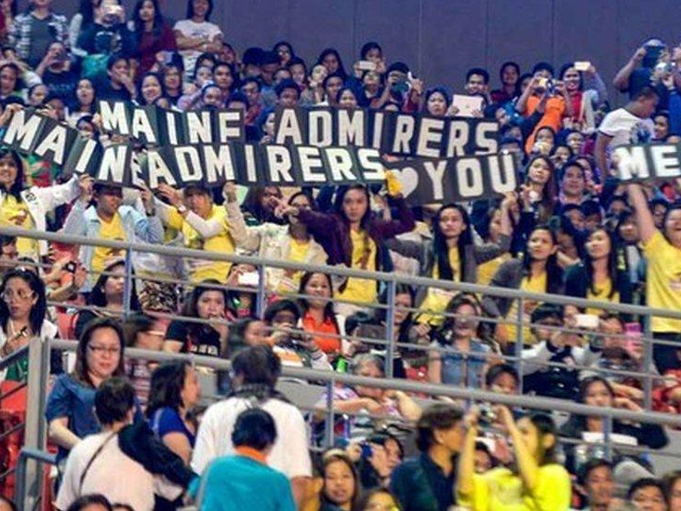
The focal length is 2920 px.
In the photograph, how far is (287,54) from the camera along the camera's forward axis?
92.8 feet

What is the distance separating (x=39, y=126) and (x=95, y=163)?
59 centimetres

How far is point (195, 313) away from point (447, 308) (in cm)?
184

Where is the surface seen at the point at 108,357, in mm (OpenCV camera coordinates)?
(-1162, 512, 14632)

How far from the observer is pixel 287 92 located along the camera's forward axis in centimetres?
2626

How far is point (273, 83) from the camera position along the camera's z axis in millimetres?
27306

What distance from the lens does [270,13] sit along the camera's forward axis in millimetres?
32168

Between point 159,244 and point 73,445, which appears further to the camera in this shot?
point 159,244

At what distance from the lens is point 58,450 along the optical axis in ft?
48.1

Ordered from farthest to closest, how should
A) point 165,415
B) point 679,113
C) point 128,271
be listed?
point 679,113 > point 128,271 > point 165,415

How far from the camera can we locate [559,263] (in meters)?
20.3

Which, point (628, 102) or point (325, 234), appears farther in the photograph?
point (628, 102)

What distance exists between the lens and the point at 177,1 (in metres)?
31.7

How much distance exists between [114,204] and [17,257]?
1457 millimetres

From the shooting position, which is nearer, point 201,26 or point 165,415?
point 165,415

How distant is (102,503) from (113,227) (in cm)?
724

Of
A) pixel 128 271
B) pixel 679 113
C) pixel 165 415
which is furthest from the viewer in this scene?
pixel 679 113

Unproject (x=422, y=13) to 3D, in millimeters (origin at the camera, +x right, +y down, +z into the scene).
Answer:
(928, -2726, 32897)

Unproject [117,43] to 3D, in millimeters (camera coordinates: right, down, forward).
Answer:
(-2041, -1943, 26777)

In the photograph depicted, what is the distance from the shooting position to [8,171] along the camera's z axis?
19888mm

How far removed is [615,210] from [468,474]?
9.14 meters

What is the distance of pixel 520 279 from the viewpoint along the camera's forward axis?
1994cm

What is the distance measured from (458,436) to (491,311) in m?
5.11
